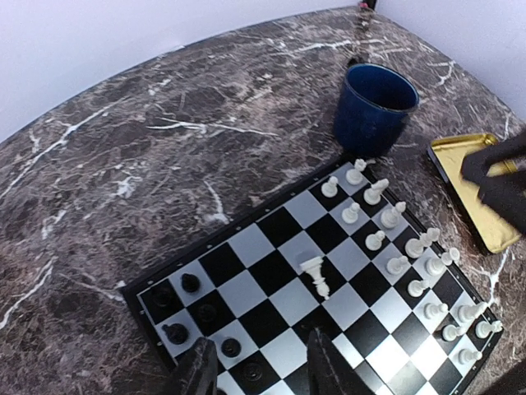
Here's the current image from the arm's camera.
How far forward is the gold tray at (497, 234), measured from the fingertips along where the gripper points in millimeters? Just the number.
167
Distance from the jaw tips to the board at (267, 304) along the approach axis in millimeters? Just the number.
108
Which way is the gold tray from the fingertips, left or right, and how far in millimeters? Just the number. Positive means left.
-309
The board sideways from the fingers: how far in millimeters? Just the number. Positive means left.
-7
